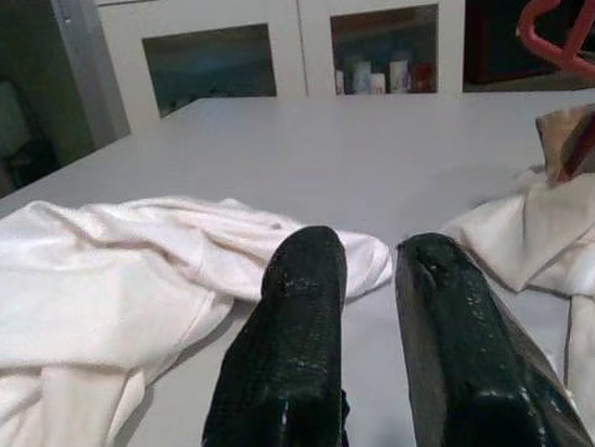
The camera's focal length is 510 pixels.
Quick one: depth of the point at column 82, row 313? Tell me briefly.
Close to 249mm.

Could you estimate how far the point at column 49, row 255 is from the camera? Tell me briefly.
Its depth is about 272mm.

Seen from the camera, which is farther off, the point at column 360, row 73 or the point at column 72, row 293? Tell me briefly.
The point at column 360, row 73, it's more distant.

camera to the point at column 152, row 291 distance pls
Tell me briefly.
Somewhere near 271mm.

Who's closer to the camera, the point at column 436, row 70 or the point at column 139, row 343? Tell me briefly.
The point at column 139, row 343 sits closer.

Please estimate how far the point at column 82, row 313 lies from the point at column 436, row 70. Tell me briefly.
It's about 1111mm.

